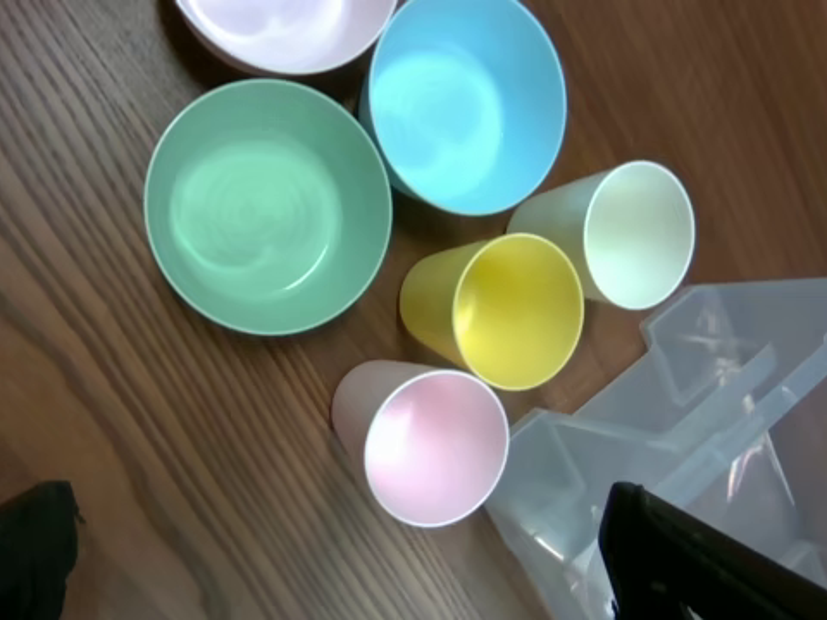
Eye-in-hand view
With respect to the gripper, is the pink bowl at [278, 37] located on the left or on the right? left
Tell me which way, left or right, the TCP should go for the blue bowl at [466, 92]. right
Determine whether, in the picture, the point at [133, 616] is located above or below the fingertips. below
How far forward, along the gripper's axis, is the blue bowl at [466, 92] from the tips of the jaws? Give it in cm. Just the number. 29.3
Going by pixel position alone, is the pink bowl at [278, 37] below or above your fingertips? above
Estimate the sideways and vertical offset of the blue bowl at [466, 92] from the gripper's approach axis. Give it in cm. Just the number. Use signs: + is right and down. (7.5, -4.3)
